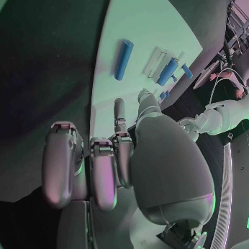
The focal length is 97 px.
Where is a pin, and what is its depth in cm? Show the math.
Position in the image: (124, 59)
Opposite edges: (117, 80), (128, 40)
Size in the image = √((128 − 117)² + (80 − 40)²) = 41 px
Real size ≈ 4.8 cm
Depth = focal length × real size ÷ size in the image = 97 × 4.8 ÷ 41 = 11.4 cm
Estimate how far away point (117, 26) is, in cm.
8.6
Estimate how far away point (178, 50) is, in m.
0.198
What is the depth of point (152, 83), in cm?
26.2
